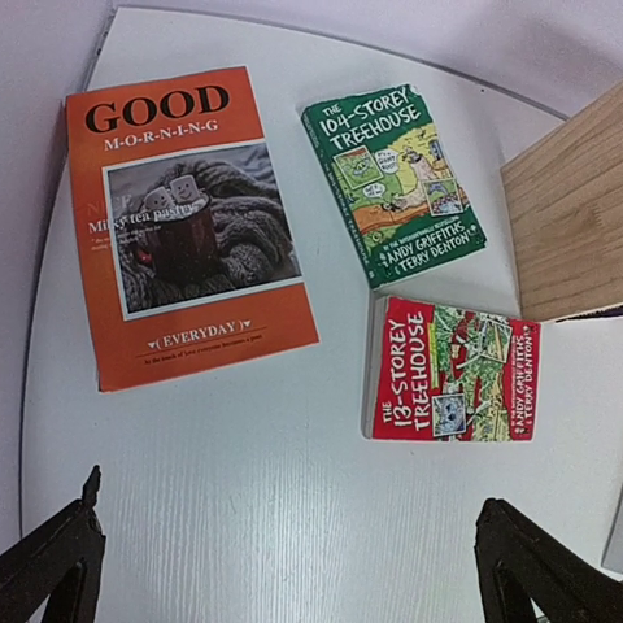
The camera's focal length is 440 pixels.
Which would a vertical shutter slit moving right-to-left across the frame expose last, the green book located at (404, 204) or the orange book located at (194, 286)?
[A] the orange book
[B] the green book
A
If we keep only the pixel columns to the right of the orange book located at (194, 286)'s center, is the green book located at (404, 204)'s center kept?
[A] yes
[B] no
A
